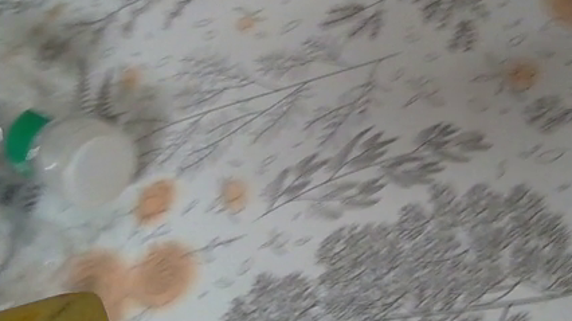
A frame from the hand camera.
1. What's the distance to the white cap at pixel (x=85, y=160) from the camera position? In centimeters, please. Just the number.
23.8
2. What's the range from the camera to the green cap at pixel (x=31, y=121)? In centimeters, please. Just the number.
24.7
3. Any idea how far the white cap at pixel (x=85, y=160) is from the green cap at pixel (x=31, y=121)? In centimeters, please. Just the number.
3.7
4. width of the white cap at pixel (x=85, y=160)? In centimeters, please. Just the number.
4.5
